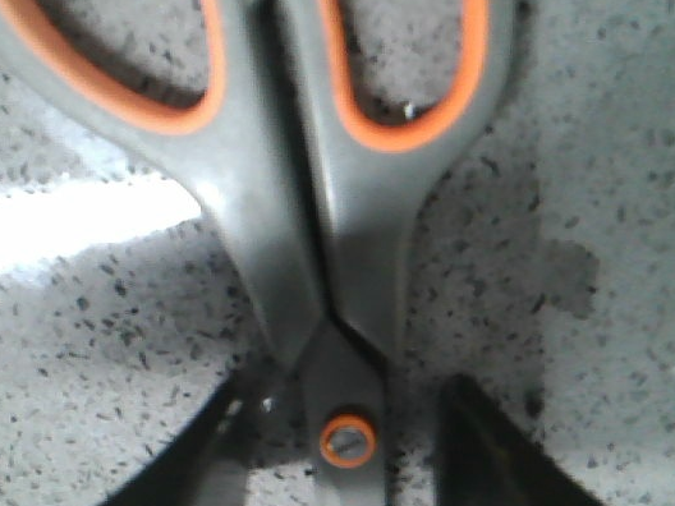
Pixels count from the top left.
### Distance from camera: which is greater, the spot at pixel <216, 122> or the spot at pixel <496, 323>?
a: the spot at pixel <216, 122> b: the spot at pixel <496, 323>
b: the spot at pixel <496, 323>

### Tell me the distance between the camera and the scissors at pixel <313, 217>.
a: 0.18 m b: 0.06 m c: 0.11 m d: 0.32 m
c: 0.11 m

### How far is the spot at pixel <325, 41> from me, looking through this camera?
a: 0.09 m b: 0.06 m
a: 0.09 m

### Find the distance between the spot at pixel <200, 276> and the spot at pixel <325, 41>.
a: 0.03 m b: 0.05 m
b: 0.05 m

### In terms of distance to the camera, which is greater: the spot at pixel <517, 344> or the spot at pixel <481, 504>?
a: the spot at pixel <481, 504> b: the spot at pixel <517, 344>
b: the spot at pixel <517, 344>

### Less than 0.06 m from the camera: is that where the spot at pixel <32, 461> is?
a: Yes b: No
b: No

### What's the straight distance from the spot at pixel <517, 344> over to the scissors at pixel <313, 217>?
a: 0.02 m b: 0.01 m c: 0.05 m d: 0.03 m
c: 0.05 m

